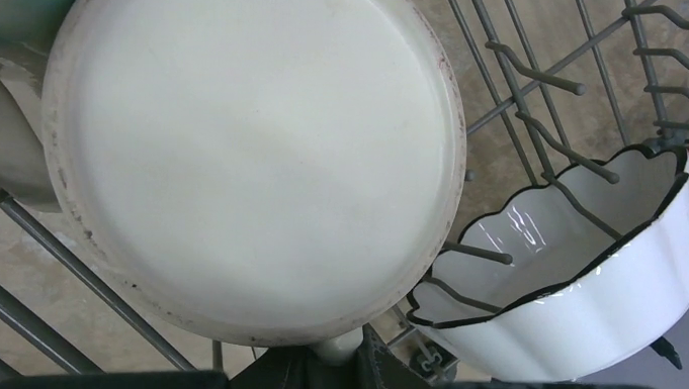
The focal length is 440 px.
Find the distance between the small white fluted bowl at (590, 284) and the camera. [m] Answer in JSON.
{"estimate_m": 0.149}
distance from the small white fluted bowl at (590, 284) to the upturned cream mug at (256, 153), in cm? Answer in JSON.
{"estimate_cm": 12.1}
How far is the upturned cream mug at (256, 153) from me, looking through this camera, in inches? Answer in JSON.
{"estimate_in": 4.1}
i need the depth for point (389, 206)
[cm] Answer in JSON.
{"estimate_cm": 10.8}
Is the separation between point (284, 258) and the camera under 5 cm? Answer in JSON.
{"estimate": false}
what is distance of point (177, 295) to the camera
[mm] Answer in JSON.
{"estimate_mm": 99}
